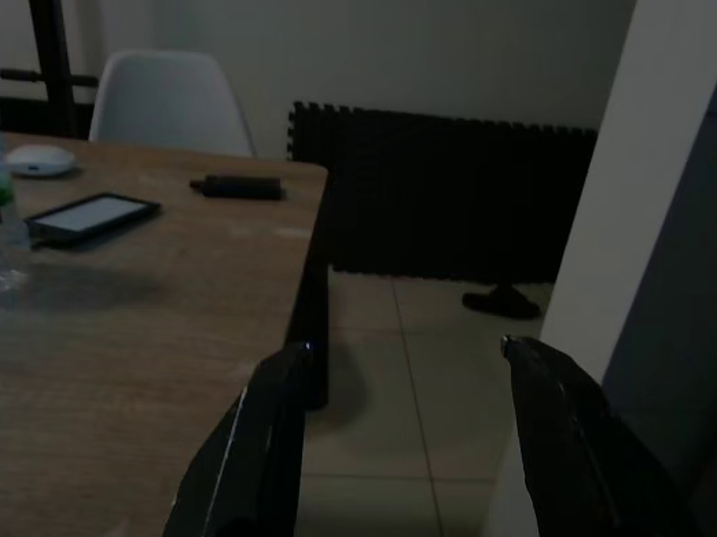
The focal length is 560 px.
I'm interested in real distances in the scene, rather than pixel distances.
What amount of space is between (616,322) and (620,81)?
228 millimetres

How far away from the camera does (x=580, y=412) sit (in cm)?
7.9

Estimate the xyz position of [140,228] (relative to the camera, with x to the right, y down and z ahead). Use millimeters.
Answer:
(-179, -32, 458)

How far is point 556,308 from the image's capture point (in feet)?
2.073

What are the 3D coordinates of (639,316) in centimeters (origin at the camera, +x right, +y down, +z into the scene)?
(24.8, 4.3, 49.2)

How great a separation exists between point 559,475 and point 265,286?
0.326 metres

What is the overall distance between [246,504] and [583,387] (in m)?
0.051

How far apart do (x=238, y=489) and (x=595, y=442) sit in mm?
47

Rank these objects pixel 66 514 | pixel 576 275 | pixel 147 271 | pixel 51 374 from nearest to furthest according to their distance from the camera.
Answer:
pixel 66 514 < pixel 51 374 < pixel 147 271 < pixel 576 275

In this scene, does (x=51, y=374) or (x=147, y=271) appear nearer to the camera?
(x=51, y=374)

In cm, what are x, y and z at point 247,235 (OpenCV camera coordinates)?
(-9.3, -2.7, 46.7)

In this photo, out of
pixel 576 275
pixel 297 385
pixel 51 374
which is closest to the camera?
pixel 297 385

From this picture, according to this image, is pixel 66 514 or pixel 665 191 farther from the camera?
pixel 665 191

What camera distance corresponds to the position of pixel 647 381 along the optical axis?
52.5 centimetres

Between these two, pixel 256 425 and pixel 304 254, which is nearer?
pixel 256 425

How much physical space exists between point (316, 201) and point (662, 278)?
1.065 feet

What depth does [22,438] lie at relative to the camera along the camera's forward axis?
0.239 metres

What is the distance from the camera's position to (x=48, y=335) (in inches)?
12.14

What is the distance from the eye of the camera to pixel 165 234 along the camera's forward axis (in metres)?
0.451

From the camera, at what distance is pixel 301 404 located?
3.72 inches

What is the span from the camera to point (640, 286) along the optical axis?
479mm

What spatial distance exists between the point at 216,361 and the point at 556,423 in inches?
9.77

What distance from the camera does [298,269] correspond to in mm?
420
